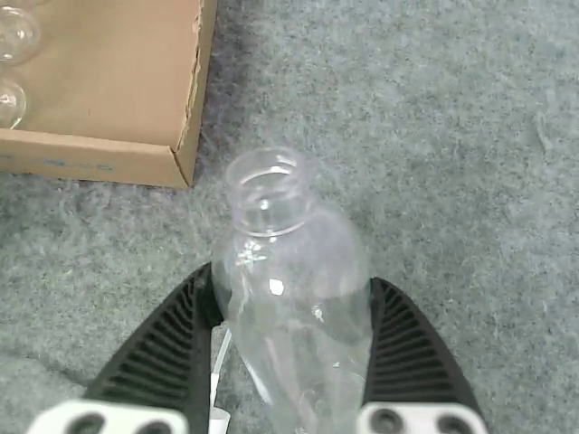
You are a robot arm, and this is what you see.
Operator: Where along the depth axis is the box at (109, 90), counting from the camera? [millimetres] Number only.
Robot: 248
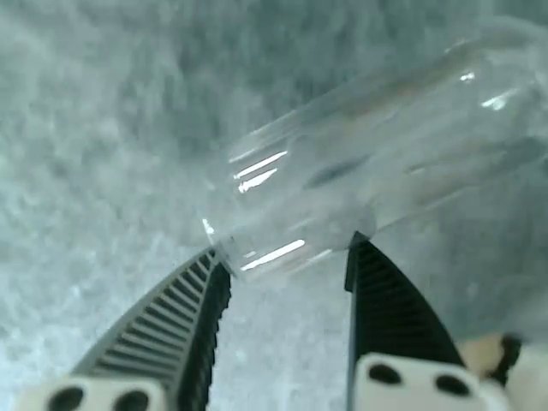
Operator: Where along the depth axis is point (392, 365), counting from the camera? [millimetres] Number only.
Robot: 78
